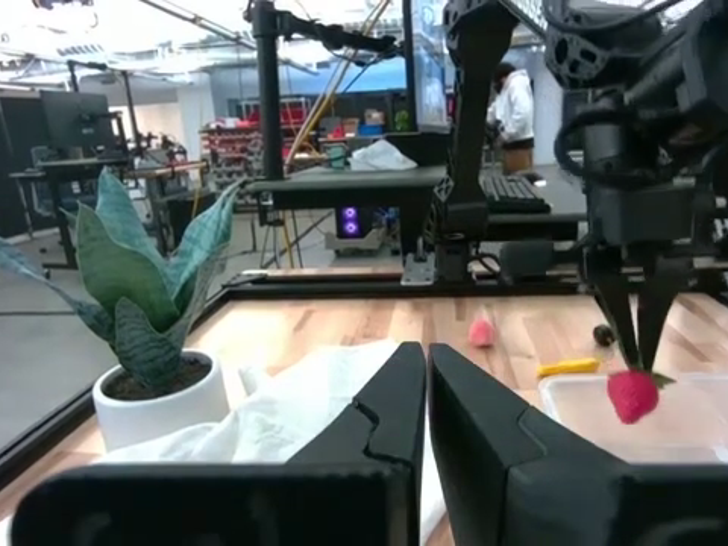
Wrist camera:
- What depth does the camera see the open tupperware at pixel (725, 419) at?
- 389 millimetres
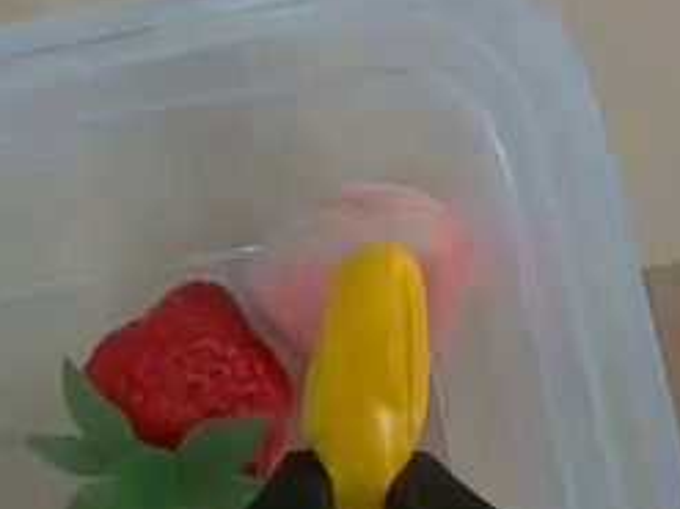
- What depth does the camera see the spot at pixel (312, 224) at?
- 134 millimetres
